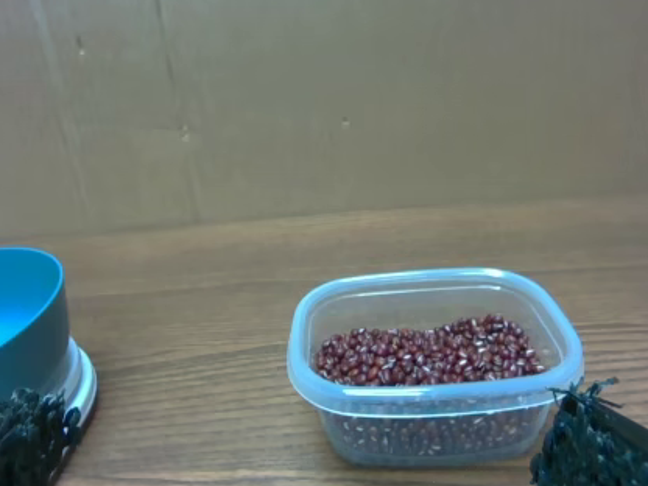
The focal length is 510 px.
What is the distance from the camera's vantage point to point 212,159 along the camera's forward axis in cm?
60.7

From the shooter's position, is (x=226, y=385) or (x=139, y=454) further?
(x=226, y=385)

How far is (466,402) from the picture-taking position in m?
0.246

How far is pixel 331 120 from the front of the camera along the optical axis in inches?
23.00

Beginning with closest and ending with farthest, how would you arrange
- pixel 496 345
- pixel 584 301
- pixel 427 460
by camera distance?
pixel 427 460 < pixel 496 345 < pixel 584 301

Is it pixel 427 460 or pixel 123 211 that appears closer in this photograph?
pixel 427 460

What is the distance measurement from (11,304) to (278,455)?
0.766 feet

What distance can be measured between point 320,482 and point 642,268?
352 millimetres

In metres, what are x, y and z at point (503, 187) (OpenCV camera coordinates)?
(0.218, -0.067, 0.617)

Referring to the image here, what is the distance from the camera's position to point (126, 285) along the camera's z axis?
0.515 metres

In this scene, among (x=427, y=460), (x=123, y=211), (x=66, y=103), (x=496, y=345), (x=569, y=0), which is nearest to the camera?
(x=427, y=460)

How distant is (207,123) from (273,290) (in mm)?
230

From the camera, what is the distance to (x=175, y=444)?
0.325 metres

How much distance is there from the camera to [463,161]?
0.603 m

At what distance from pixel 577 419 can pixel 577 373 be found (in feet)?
0.605

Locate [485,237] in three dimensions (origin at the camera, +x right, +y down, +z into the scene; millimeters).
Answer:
(170, -6, 538)

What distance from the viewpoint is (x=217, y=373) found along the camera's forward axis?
38.3cm

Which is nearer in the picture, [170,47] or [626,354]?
[626,354]

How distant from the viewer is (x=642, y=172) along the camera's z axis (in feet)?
1.987

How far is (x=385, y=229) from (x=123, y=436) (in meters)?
0.346

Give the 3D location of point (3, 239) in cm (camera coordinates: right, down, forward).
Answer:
(-42.6, -0.5, 65.8)

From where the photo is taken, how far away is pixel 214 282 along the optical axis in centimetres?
50.5

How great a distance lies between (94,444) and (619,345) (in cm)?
37.2
